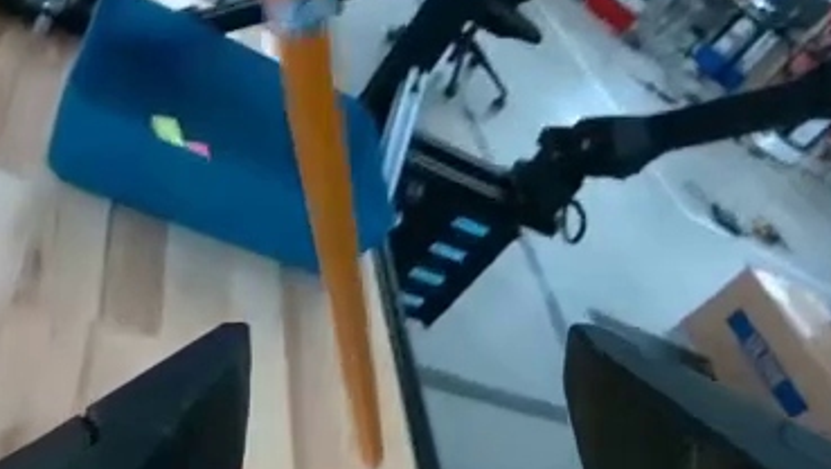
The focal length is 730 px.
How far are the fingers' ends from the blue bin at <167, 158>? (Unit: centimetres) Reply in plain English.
About 41.2 cm.
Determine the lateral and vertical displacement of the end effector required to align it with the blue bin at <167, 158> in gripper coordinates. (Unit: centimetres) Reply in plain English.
Move the gripper 13.9 cm to the left and 6.5 cm down.
